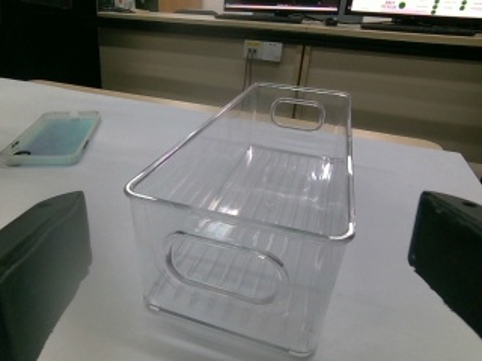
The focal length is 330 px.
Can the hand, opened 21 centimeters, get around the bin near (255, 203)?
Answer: yes
